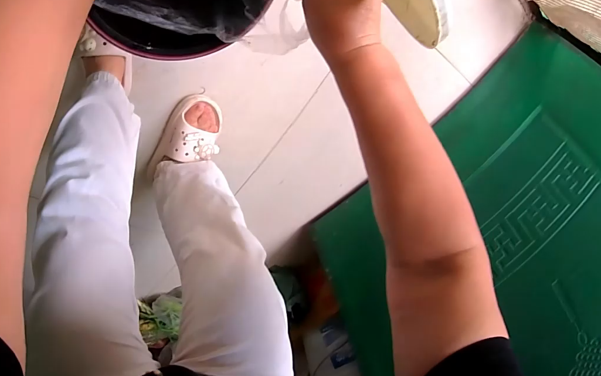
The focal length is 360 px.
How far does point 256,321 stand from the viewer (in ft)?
1.372

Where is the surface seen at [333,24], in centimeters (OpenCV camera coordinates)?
(3.3, -13.2, 27.8)

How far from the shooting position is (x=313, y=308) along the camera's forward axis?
3.893ft

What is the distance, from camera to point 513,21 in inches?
32.23

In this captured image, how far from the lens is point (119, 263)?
1.145ft

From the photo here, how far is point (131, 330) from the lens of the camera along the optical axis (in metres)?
0.351

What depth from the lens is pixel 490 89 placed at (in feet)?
2.869

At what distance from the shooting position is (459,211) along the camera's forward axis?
0.889ft

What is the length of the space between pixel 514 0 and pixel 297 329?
4.110ft

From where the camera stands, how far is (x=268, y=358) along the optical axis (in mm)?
418

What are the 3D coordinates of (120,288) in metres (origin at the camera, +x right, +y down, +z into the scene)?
(-0.181, 0.115, 0.340)

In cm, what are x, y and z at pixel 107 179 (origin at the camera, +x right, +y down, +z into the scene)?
(-23.2, -0.3, 39.5)

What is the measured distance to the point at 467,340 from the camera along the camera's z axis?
0.705ft
